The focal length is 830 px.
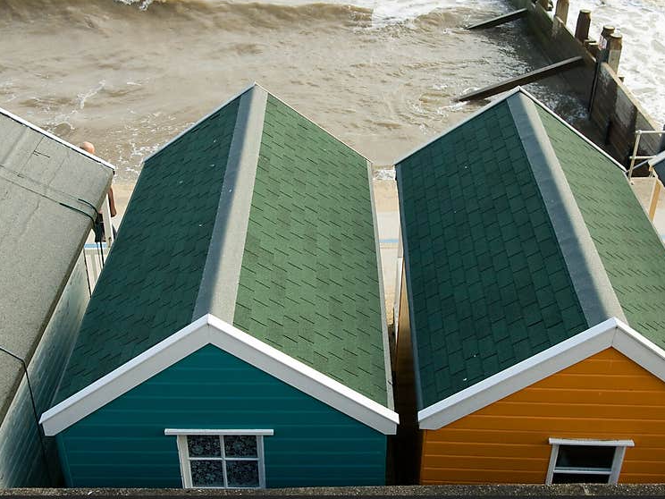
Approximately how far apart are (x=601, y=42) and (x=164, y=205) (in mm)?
18821

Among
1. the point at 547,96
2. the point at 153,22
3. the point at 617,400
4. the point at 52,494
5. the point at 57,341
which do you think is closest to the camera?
the point at 52,494

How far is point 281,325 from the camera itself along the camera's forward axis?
8294mm

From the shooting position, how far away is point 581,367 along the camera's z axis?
787 centimetres

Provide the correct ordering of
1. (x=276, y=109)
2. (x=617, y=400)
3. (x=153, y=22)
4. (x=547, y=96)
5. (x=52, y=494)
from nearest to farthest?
(x=52, y=494), (x=617, y=400), (x=276, y=109), (x=547, y=96), (x=153, y=22)

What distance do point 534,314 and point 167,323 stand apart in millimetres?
3661

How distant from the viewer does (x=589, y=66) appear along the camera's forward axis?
26860 millimetres

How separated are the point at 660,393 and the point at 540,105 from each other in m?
5.44

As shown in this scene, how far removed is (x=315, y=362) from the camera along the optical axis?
818 centimetres

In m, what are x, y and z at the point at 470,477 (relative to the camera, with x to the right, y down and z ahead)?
(1.45, 2.39, 8.72)

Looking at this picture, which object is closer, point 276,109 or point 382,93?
point 276,109

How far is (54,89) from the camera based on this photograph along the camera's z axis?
99.4 feet

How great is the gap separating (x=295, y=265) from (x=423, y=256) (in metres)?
1.91

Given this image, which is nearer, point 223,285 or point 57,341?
point 223,285

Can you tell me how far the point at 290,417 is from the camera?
8.21m

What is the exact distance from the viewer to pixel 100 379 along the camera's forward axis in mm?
8032

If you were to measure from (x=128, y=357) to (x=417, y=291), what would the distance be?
3.57 m

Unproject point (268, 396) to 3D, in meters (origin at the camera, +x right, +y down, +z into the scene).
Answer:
(-0.62, 1.43, 8.08)

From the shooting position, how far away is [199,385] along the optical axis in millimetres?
7921

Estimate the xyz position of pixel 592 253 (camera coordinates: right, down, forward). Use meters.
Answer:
(2.70, 0.04, 8.71)

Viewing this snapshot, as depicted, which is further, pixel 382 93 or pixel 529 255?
pixel 382 93

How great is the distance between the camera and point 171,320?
817cm
